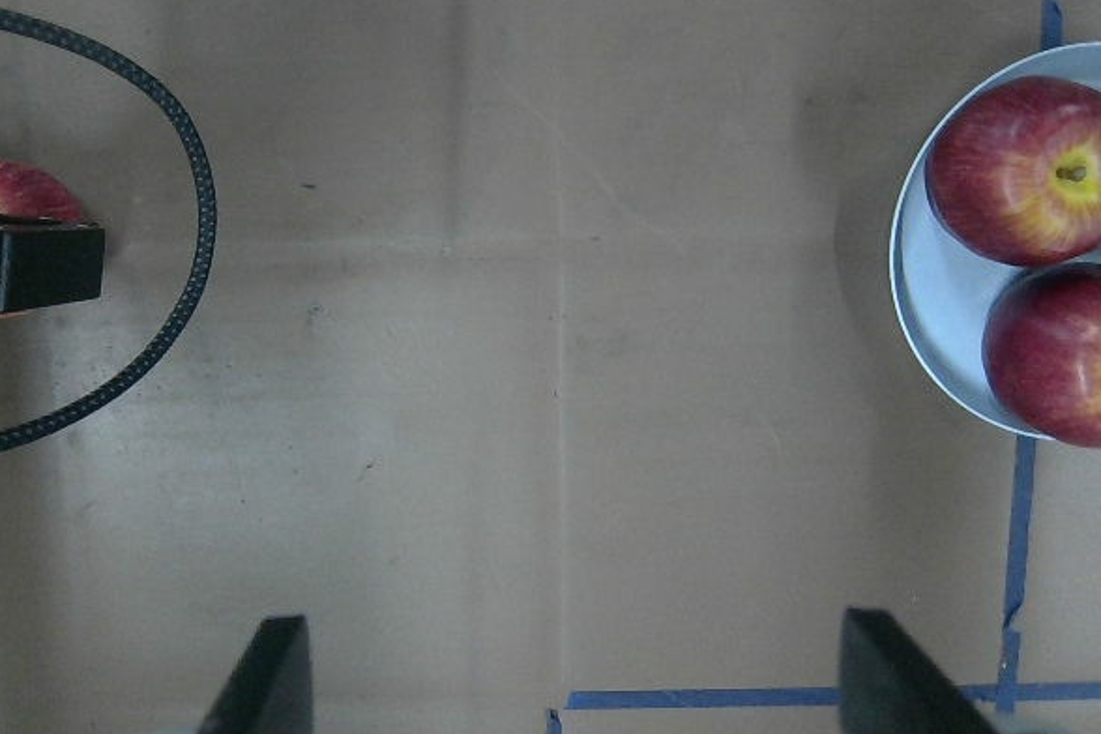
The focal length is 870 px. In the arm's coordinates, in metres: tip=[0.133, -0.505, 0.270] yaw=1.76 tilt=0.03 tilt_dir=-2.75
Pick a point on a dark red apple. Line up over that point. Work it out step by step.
Dark red apple: at (1015, 160)
Where the gripper would land: (538, 397)
Error right in the image ≈ 0.188 m
Error up in the image ≈ 0.104 m
Image right, in the arm's axes = (cos(yaw), sin(yaw)) = (cos(1.76), sin(1.76)) = (-0.188, 0.982)
Image up, in the arm's axes = (-sin(yaw), cos(yaw)) = (-0.982, -0.188)
Move = error right × image right + error up × image up = 0.188 × (-0.188, 0.982) + 0.104 × (-0.982, -0.188) = (-0.137, 0.165) m
Goal = tip + move = (0.133, -0.505) + (-0.137, 0.165) = (-0.004, -0.340) m
Length of the move = √((-0.137)² + 0.165²) = 0.214 m
Lined up before moving (within 0.02 m)? 0.214 ≥ 0.02, so no
